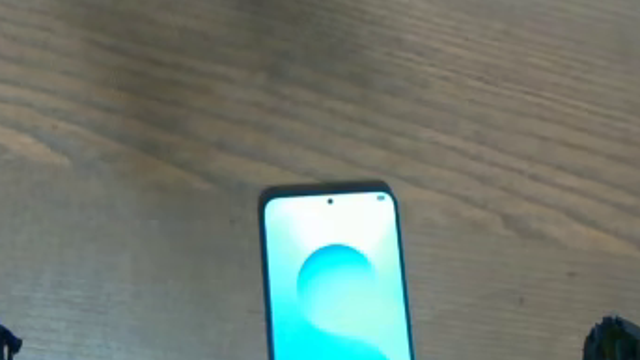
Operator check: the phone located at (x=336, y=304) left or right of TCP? Right, that's it.
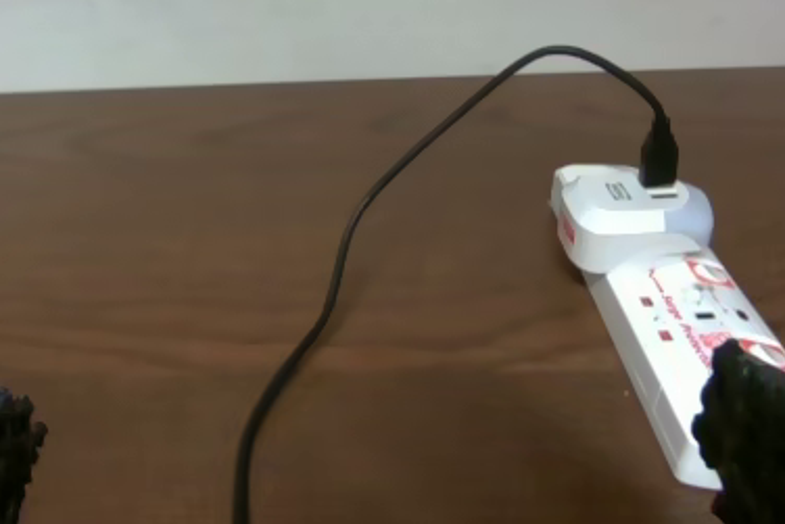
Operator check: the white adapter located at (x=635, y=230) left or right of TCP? Right, that's it.
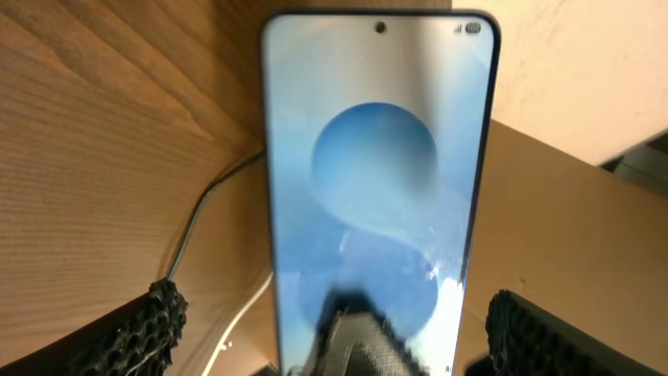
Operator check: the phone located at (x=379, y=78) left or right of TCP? Right, that's it.
